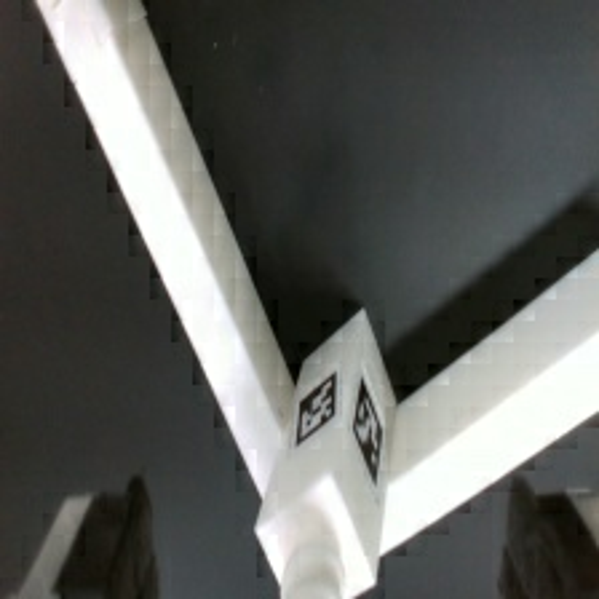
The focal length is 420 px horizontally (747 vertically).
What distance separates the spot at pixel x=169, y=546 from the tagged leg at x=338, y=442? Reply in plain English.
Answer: The distance is about 14.3 cm.
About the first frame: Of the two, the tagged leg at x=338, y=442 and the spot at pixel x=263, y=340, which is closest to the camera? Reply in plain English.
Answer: Pretty sure it's the tagged leg at x=338, y=442.
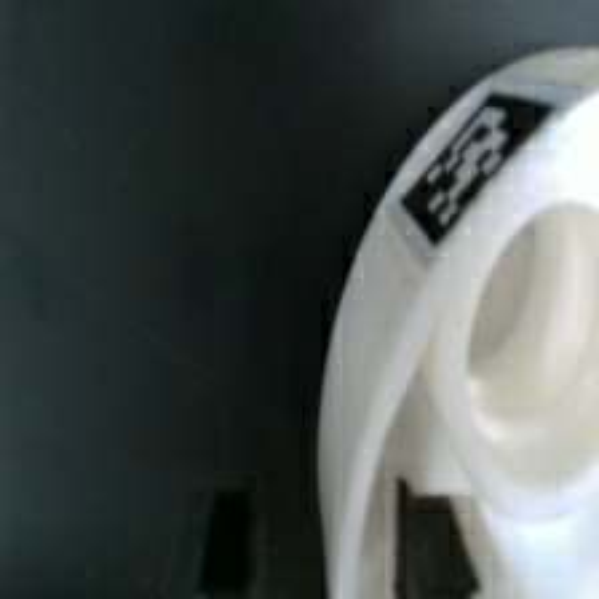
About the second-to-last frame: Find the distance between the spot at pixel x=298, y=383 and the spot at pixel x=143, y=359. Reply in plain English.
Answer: Somewhere around 8.5 cm.
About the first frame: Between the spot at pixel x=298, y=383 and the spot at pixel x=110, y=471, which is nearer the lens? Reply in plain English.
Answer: The spot at pixel x=298, y=383 is nearer.
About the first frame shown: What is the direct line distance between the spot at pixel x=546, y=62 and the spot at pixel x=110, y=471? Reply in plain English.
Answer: Best guess: 25.0 cm.
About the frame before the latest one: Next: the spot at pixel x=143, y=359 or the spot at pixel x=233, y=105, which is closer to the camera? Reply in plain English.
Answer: The nearer one is the spot at pixel x=233, y=105.
